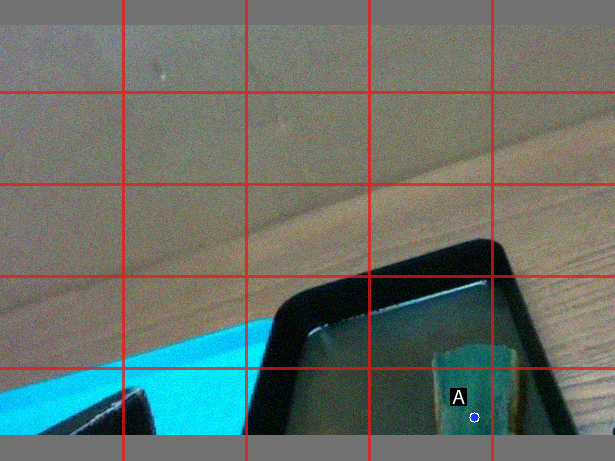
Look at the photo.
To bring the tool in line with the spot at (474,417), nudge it right.
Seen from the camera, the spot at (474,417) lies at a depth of 0.26 meters.
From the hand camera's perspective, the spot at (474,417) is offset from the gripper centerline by 0.12 meters down.
